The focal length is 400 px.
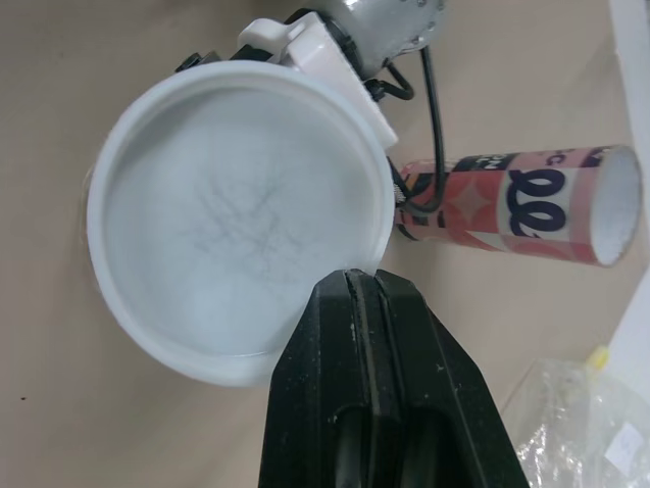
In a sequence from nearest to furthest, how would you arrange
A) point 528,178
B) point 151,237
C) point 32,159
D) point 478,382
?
point 478,382 < point 151,237 < point 32,159 < point 528,178

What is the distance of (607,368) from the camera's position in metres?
0.570

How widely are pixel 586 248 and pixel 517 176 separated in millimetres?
54

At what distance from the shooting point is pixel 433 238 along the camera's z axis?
0.960 ft

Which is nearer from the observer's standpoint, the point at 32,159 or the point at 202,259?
the point at 202,259

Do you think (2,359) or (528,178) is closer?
(2,359)

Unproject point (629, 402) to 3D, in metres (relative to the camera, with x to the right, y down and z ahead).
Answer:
(0.390, 0.204, 0.501)

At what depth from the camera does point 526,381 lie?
465 millimetres

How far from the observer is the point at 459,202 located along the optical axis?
0.258m

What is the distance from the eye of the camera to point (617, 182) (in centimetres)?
20.3

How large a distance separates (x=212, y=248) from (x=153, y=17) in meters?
0.148

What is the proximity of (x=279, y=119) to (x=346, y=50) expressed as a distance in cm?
10.1

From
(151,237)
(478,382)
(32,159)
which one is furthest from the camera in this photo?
(32,159)

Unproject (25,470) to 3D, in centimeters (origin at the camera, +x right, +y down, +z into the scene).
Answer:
(-14.0, 10.5, 18.3)

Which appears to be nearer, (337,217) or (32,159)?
(337,217)

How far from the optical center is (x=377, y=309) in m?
0.073

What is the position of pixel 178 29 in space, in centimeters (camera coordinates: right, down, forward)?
(-7.2, -10.6, 19.4)

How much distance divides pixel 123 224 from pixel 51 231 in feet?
0.385

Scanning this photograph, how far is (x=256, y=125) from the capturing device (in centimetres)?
9.7

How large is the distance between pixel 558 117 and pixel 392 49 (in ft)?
1.064

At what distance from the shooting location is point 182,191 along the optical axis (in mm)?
96

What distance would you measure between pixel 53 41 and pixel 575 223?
260 millimetres

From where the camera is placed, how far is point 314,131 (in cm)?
10.0
